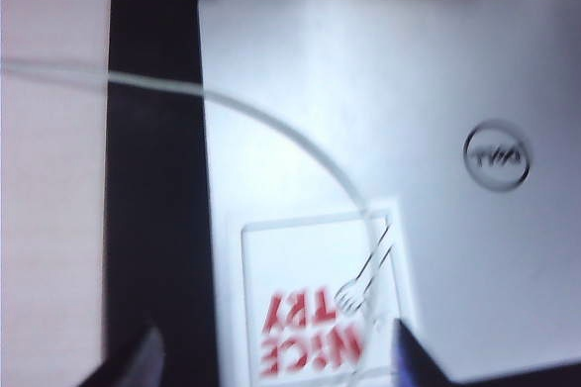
Along where the gripper points, the separation between its tips and the silver laptop lid near (445, 112) is 17.5 centimetres.
In the left-right direction, the silver laptop lid near (445, 112) is displaced from the claw by 7.7 centimetres right.
